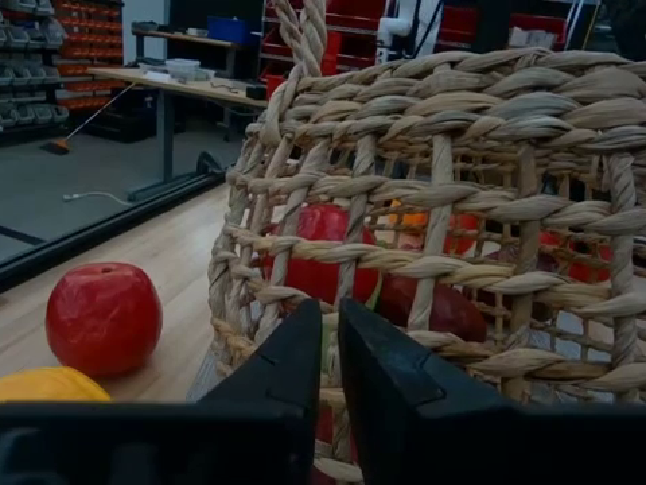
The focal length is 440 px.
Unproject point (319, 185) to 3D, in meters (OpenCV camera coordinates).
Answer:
(-0.001, -0.016, 0.122)

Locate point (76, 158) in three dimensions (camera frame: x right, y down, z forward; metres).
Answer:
(-1.864, -0.635, 3.167)

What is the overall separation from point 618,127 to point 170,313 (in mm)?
374

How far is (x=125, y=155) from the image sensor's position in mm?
3453

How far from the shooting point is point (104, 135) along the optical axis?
3.75 meters

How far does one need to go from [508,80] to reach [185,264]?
17.06 inches

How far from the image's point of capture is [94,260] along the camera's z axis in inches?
18.04

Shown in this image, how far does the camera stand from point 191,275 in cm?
47.1

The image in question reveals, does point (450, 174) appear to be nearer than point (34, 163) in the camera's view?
Yes

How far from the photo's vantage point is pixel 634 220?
0.10 metres

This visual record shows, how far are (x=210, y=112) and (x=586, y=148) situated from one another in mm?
4309

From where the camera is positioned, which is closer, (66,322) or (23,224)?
(66,322)

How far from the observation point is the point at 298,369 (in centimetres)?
6.8

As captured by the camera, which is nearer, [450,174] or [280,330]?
[280,330]

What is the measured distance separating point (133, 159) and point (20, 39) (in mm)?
1133

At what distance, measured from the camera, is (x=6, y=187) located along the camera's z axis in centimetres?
244.9

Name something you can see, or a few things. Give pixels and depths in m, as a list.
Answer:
- red apple [104, 317]: 0.287 m

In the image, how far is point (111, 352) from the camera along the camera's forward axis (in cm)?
28.9
